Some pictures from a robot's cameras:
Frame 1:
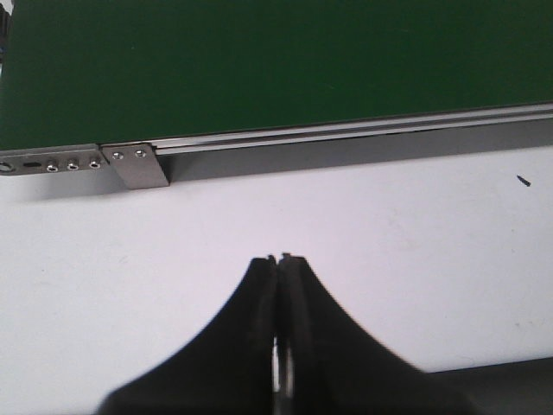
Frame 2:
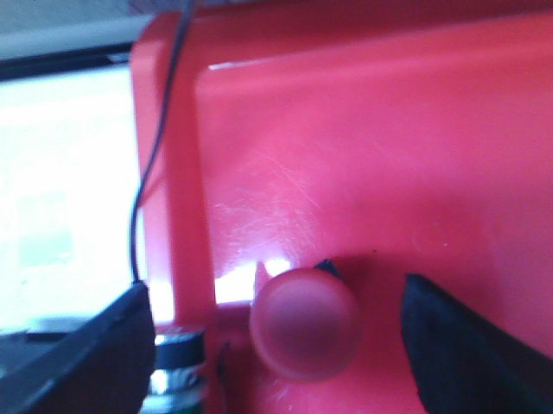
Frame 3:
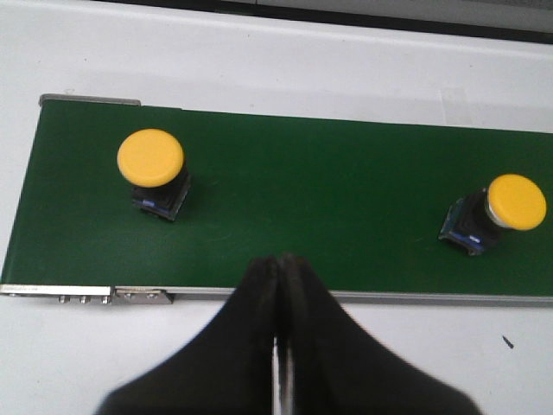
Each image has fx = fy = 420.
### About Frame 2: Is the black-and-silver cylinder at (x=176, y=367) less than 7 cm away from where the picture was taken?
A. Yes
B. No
B. No

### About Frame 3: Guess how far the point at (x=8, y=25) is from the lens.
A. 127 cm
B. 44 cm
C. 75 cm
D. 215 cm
B. 44 cm

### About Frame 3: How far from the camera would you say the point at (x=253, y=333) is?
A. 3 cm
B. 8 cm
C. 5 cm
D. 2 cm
B. 8 cm

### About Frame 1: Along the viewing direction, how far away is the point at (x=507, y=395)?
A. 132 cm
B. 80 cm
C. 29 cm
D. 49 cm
C. 29 cm

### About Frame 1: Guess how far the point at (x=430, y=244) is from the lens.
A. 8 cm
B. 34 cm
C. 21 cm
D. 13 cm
B. 34 cm

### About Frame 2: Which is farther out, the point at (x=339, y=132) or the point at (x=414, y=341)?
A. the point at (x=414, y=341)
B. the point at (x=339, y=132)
B. the point at (x=339, y=132)

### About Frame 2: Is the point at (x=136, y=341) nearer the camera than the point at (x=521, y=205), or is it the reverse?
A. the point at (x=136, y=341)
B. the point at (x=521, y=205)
A. the point at (x=136, y=341)

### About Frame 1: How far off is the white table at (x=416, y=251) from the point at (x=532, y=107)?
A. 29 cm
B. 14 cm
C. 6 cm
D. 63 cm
B. 14 cm

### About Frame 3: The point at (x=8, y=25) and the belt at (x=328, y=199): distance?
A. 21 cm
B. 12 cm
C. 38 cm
C. 38 cm

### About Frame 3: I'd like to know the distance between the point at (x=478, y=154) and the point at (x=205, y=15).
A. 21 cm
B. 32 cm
B. 32 cm

